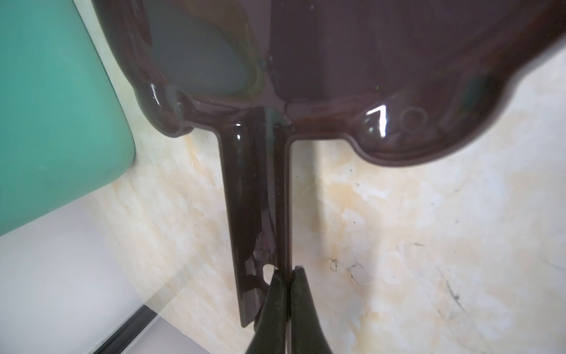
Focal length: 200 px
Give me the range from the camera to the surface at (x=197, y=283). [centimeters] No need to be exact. 25 cm
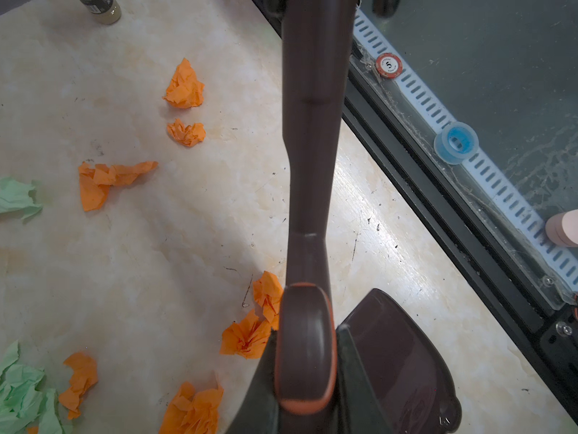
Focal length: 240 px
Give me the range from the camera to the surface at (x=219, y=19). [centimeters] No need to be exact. 36 cm
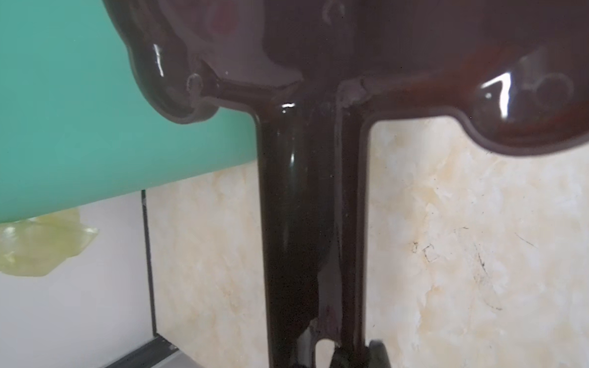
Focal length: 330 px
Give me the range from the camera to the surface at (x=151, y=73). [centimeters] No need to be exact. 11 cm
